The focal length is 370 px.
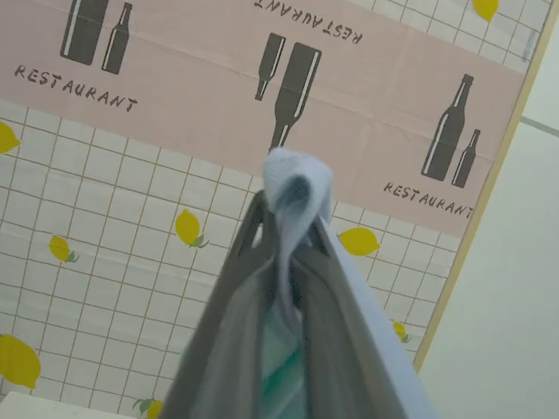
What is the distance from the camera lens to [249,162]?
574mm

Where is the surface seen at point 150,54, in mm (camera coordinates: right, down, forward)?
(-187, -226, 512)

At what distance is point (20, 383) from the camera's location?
2.013 feet

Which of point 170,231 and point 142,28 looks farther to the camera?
point 170,231

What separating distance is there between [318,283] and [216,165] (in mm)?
510

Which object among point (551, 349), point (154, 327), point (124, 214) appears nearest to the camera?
point (124, 214)

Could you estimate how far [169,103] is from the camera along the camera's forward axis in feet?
1.750

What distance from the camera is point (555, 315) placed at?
3.032 feet

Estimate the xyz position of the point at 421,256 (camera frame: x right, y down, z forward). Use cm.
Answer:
(24.9, 8.0, 66.1)

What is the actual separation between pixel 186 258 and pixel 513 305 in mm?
780

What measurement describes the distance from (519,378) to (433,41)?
2.835 feet

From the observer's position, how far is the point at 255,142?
0.567 m

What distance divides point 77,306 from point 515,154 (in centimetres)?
91.6

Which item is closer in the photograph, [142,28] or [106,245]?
[142,28]

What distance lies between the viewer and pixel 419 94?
58.9 cm

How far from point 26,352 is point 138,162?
0.367 meters

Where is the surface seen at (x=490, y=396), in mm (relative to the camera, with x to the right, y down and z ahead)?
(524, 464, 953)

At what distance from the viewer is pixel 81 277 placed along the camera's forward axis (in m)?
0.581

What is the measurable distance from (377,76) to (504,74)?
0.224 meters

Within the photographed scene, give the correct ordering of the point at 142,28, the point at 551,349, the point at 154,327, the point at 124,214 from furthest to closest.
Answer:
the point at 551,349
the point at 154,327
the point at 124,214
the point at 142,28

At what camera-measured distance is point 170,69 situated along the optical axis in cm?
52.2

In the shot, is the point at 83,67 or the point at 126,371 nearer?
the point at 83,67

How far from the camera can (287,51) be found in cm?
54.0
